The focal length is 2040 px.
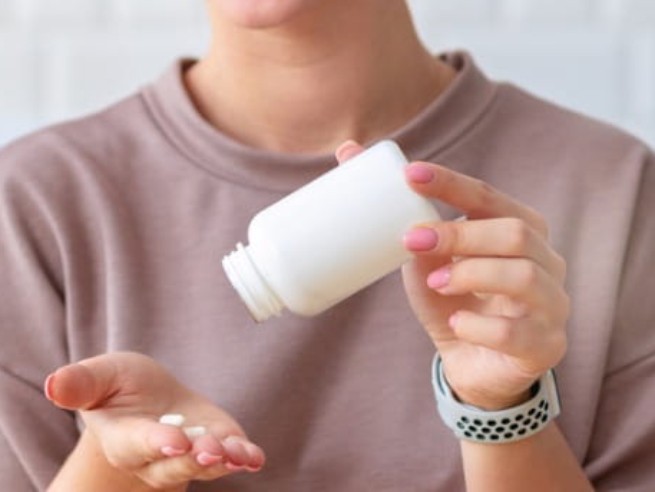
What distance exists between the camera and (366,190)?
1.03 meters

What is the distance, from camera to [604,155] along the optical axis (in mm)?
1507

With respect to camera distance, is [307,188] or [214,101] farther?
[214,101]

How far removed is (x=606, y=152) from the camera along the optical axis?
151cm

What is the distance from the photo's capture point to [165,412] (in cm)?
113

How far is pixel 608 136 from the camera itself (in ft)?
5.01

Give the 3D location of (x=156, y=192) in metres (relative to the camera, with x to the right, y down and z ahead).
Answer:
(-0.13, -0.04, 1.50)

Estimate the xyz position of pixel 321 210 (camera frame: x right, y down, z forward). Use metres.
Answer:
(0.00, -0.02, 1.04)

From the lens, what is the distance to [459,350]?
3.70 feet

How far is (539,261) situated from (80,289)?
502 millimetres

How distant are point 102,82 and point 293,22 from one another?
149 cm

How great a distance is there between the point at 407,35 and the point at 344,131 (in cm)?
10

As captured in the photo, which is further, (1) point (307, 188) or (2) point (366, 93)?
(2) point (366, 93)

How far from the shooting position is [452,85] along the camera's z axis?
4.98ft

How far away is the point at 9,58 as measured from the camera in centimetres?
294

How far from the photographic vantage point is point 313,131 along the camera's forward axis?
5.00 feet

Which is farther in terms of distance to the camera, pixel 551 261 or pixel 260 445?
pixel 260 445

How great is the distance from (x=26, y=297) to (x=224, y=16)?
243 millimetres

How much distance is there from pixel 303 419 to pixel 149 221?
0.19 m

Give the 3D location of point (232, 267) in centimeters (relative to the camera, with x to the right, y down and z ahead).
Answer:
(-5, 1, 110)

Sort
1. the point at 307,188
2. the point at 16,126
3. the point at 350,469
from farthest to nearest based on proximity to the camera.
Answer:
the point at 16,126 > the point at 350,469 > the point at 307,188

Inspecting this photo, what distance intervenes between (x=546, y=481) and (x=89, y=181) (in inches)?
17.4

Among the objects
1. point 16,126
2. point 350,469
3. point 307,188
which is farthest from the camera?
point 16,126
